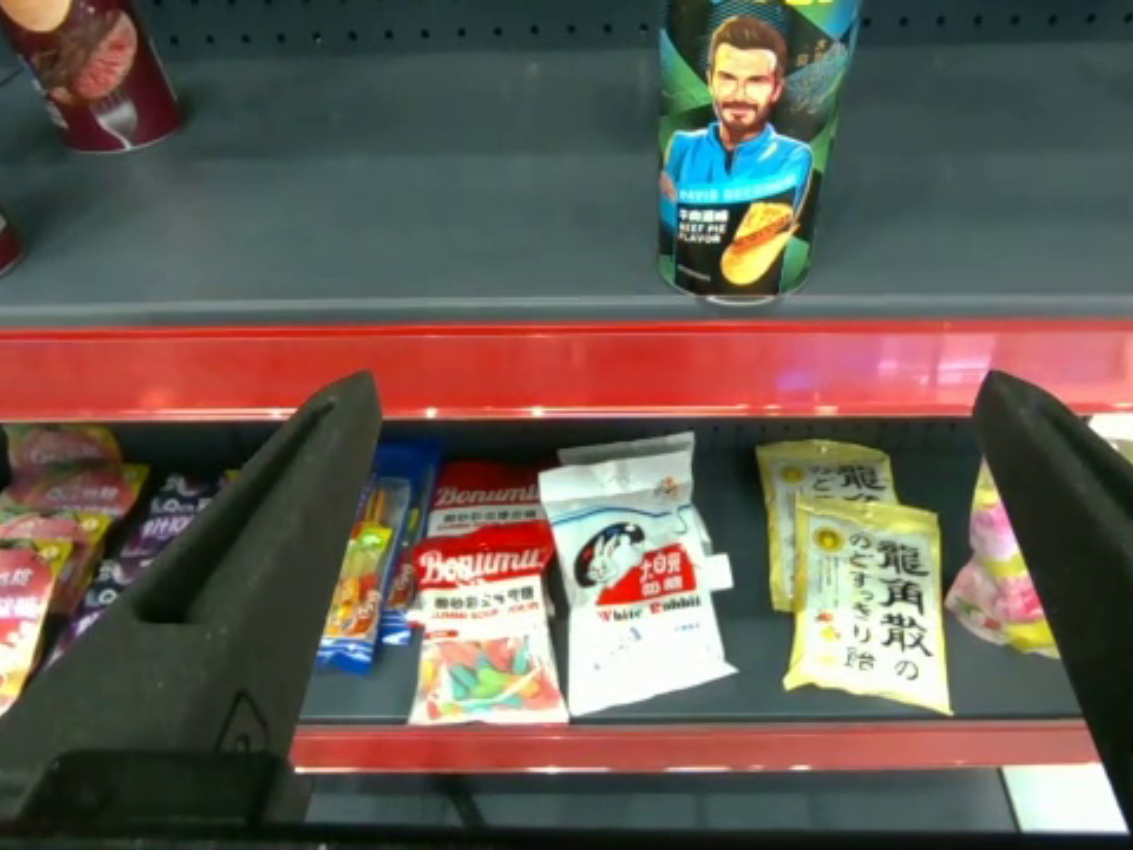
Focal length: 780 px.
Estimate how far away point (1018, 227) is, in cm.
36.3
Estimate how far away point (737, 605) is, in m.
0.70
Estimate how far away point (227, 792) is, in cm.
6.1
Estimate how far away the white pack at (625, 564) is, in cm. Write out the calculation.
True span ≈ 20.9 cm
Edges: (604, 463), (652, 694)
Span in the image = √((652 − 604)² + (694 − 463)²) = 236 px
Distance = focal length × true span / span in the image = 780 × 20.9 / 236 = 69.1 cm
